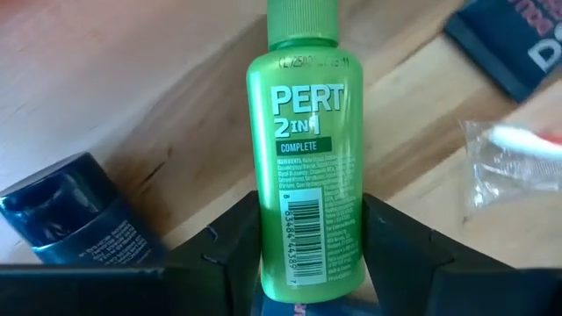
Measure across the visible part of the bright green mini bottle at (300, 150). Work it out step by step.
Real span: about 3.2 cm
Edges: (254, 151), (361, 150)
Span in pixels = sqrt((361 - 254)^2 + (151 - 150)^2) = 107 px
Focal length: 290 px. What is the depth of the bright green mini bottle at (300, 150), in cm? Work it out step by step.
Distance from the camera = focal length * real span / span in pixels = 290 * 3.2 / 107 = 8.7 cm
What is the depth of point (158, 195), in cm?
10.5
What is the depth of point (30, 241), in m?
0.081
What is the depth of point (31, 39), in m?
0.090
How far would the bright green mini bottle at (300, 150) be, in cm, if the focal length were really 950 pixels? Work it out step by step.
Distance from the camera = focal length * real span / span in pixels = 950 * 3.2 / 107 = 28.4 cm
